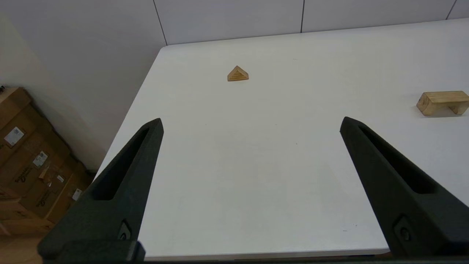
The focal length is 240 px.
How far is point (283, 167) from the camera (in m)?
0.352
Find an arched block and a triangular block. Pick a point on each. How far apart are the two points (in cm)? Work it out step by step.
Arched block: at (442, 102), depth ~ 37.6 cm
Triangular block: at (238, 74), depth ~ 52.5 cm
Offset in the image plane ~ 33.8 cm
Depth offset = 52.5 - 37.6 = 14.9 cm
Straight-line distance = sqrt(offset in the image plane**2 + depth offset**2) = sqrt(33.8**2 + 14.9**2) = 36.9 cm
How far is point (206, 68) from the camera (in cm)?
58.3
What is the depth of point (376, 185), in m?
0.092
